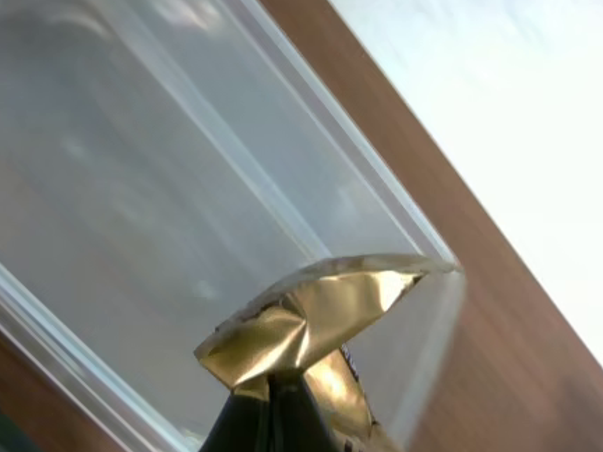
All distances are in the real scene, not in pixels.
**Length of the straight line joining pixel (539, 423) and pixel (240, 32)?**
approx. 48 centimeters

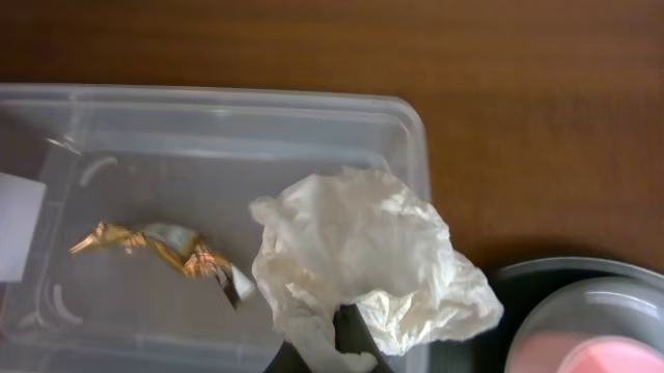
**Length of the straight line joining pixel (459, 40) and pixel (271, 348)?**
approx. 35 centimeters

